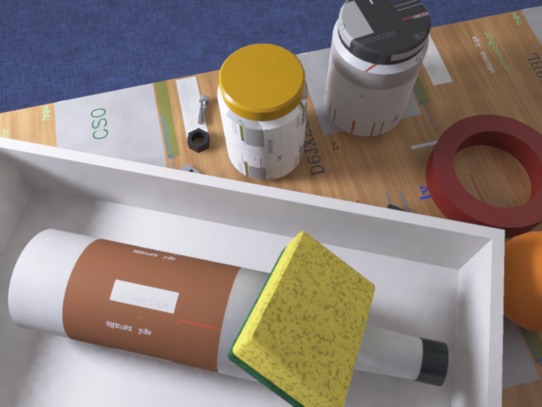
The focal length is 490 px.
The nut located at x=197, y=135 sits 47.1 cm from the camera.
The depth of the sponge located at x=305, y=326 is 28.9 cm.
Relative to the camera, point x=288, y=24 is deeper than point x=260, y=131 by 120.9 cm.
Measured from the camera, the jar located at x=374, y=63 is 38.1 cm away.
